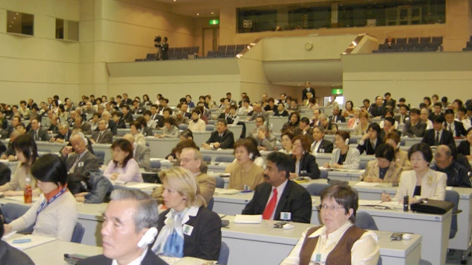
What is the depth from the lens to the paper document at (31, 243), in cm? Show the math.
Edges: (8, 243), (55, 239)
True size across the view ≈ 31.8 cm
Size in the image = √((55 - 8)² + (243 - 239)²) = 47 px
Focal length ≈ 570 px
Distance from the camera = focal length × true size / size in the image = 570 × 31.8 / 47 = 385.7 cm
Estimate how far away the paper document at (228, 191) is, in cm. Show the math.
Edges: (215, 190), (238, 192)
True size across the view ≈ 25.3 cm
Size in the image = √((238 - 215)² + (192 - 190)²) = 23 px
Distance from the camera = focal length × true size / size in the image = 570 × 25.3 / 23 = 627.0 cm
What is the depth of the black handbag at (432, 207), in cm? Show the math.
Edges: (409, 205), (452, 209)
True size across the view ≈ 37.1 cm
Size in the image = √((452 - 409)² + (209 - 205)²) = 43 px
Distance from the camera = focal length × true size / size in the image = 570 × 37.1 / 43 = 491.8 cm
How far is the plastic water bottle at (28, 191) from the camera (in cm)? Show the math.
Edges: (28, 176), (28, 203)
True size across the view ≈ 25.8 cm
Size in the image = 203 - 176 = 27 px
Distance from the camera = focal length × true size / size in the image = 570 × 25.8 / 27 = 544.7 cm
